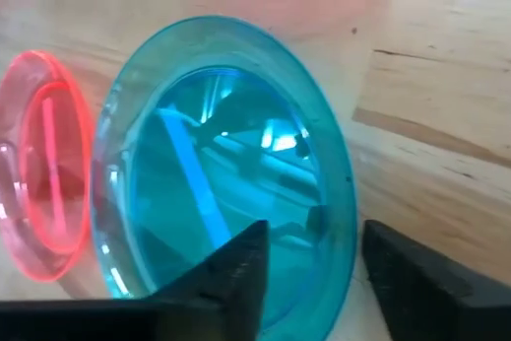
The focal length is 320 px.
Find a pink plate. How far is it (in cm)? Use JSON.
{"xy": [39, 162], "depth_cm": 20.4}
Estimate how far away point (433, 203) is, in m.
0.09
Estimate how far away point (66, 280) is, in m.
0.20
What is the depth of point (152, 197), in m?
0.15
